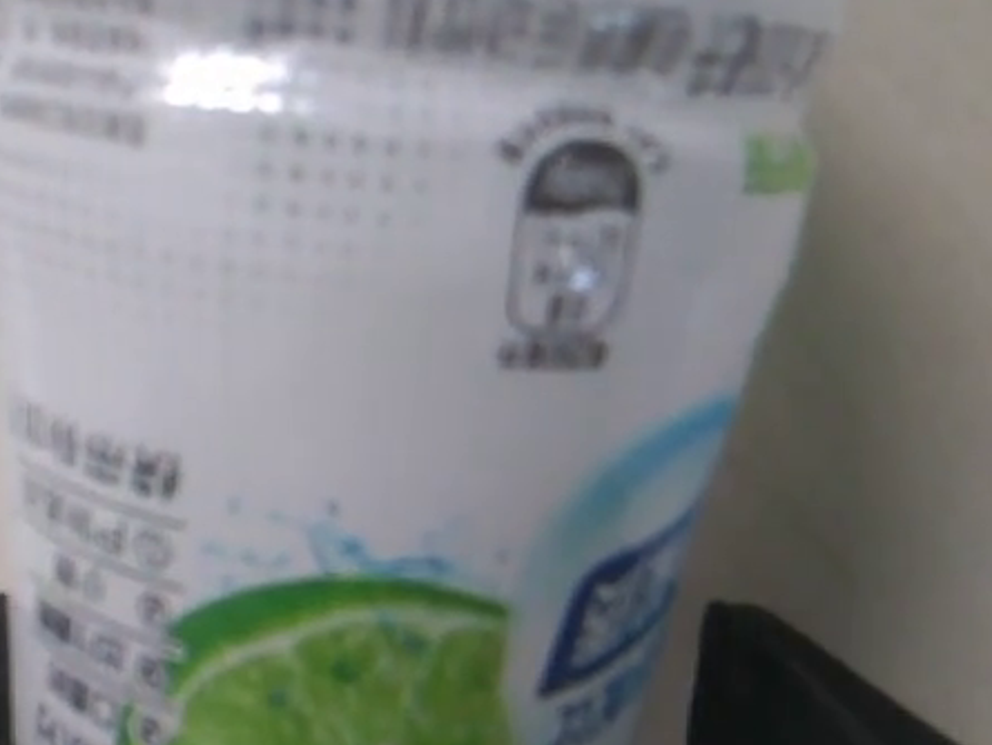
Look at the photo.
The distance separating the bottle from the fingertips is 0.058 m.
